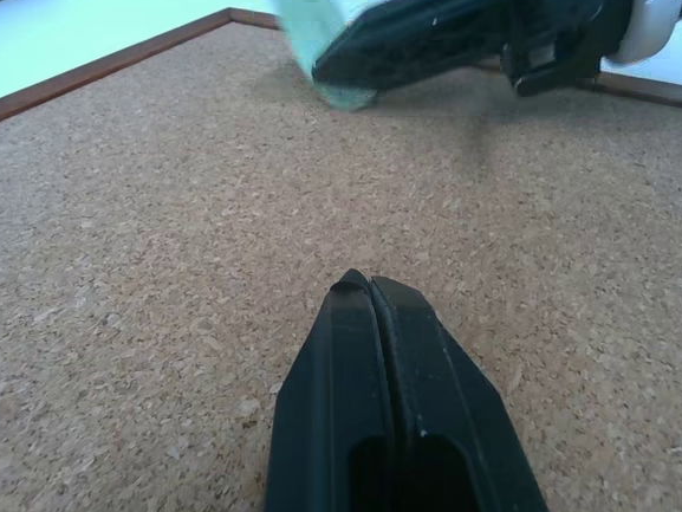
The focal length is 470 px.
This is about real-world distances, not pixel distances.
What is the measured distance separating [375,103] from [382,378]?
0.157m

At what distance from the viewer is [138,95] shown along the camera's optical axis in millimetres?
212

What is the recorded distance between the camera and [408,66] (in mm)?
173

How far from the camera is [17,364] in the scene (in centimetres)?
10.5

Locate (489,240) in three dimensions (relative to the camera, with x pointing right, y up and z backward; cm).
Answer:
(4.3, 0.4, -13.4)

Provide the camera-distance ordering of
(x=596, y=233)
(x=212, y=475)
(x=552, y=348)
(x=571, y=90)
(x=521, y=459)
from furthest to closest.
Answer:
(x=571, y=90)
(x=596, y=233)
(x=552, y=348)
(x=212, y=475)
(x=521, y=459)

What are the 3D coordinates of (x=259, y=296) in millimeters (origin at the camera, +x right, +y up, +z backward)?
(-21, -10, -120)

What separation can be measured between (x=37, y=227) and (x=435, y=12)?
15.0 cm

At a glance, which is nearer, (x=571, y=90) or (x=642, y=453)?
(x=642, y=453)

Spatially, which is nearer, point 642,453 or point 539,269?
point 642,453

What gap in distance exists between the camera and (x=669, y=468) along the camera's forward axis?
8.8cm

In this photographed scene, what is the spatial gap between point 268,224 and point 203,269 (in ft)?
0.082

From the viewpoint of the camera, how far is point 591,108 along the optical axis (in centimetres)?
19.4

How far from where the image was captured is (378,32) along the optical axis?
16.8 centimetres

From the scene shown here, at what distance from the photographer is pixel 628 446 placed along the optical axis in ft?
0.298

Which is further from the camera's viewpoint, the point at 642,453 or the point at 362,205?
the point at 362,205

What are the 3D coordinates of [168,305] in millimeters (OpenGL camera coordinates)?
(-44, -13, -118)

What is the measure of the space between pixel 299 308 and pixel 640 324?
0.082 meters

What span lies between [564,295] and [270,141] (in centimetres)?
11.6

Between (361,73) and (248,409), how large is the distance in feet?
0.442

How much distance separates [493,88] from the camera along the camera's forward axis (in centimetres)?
20.9

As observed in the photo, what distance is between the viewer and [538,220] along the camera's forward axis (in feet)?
0.461

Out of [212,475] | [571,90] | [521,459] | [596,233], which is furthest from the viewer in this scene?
[571,90]
